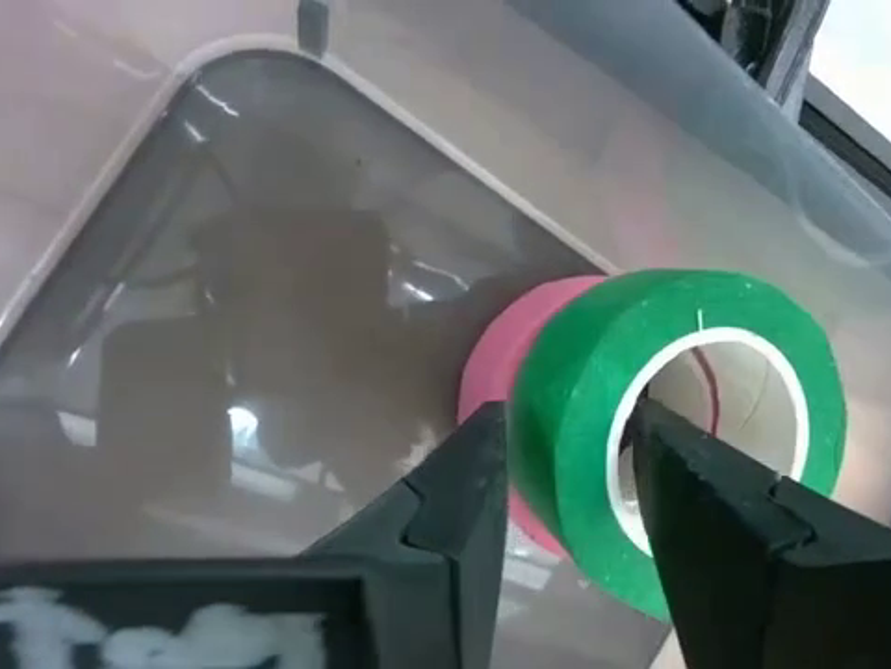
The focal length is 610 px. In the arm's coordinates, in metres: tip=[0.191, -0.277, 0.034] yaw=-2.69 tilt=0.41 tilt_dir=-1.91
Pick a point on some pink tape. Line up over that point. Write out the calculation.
Pink tape: at (489, 372)
Where the gripper would land: (582, 437)
Offset right in the picture ~ -0.009 m
Offset up in the picture ~ 0.008 m
Picture right, in the arm's axes = (cos(yaw), sin(yaw)) = (cos(-2.69), sin(-2.69)) = (-0.900, -0.436)
Picture up, in the arm's axes = (-sin(yaw), cos(yaw)) = (0.436, -0.900)
Move = offset right * picture right + offset up * picture up = -0.009 * (-0.900, -0.436) + 0.008 * (0.436, -0.900) = (0.012, -0.003) m
Goal = tip + move = (0.191, -0.277) + (0.012, -0.003) = (0.203, -0.280) m
Length of the move = sqrt(0.012**2 + (-0.003)**2) = 0.012 m
Lined up already (within 0.02 m)? 0.012 < 0.02, so yes
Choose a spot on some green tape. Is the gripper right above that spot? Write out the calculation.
Green tape: at (752, 326)
Where the gripper would land: (582, 437)
Offset right in the picture ~ 0.028 m
Offset up in the picture ~ 0.021 m
Picture right, in the arm's axes = (cos(yaw), sin(yaw)) = (cos(-2.69), sin(-2.69)) = (-0.900, -0.436)
Picture up, in the arm's axes = (-sin(yaw), cos(yaw)) = (0.436, -0.900)
Move = offset right * picture right + offset up * picture up = 0.028 * (-0.900, -0.436) + 0.021 * (0.436, -0.900) = (-0.016, -0.031) m
Goal = tip + move = (0.191, -0.277) + (-0.016, -0.031) = (0.175, -0.308) m
Length of the move = sqrt((-0.016)**2 + (-0.031)**2) = 0.035 m
Lined up (within 0.02 m)? 0.035 >= 0.02, so no
